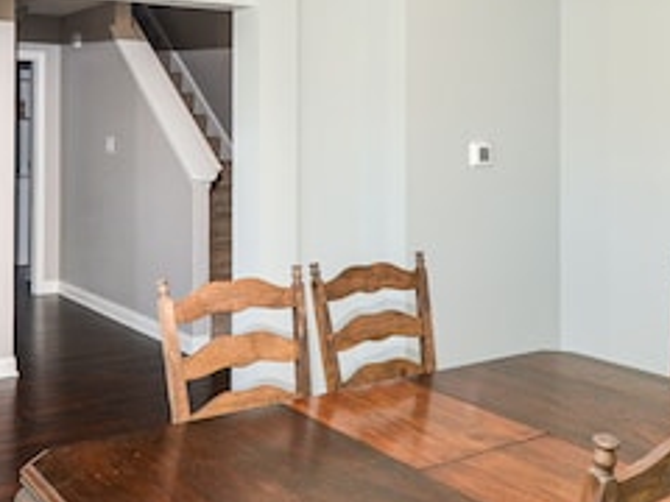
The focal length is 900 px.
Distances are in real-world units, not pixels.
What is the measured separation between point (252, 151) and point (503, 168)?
1.29 meters

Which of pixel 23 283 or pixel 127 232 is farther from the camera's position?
pixel 23 283

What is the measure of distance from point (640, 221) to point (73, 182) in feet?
14.4

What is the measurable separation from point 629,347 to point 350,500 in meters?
2.96

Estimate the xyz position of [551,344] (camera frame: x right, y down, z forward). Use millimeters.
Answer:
(1067, 440, 4657)

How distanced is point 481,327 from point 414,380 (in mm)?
1862

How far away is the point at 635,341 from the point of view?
438cm

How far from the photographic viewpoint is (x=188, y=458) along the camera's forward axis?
1.95 m

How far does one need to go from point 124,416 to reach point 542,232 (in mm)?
2233

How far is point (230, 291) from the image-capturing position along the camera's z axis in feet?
7.89

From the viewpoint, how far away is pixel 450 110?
415cm

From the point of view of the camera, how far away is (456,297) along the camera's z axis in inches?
168

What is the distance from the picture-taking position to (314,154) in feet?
13.1

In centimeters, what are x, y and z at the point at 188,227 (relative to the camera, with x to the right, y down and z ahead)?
(-92, -16, 553)

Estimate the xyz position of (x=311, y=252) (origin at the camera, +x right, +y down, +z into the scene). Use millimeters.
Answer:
(-113, -8, 4016)

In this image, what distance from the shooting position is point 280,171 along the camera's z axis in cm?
384

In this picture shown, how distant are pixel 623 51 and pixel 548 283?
3.92 ft

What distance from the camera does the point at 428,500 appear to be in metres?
1.78

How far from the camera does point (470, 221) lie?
169 inches

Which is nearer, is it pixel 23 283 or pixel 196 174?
pixel 196 174
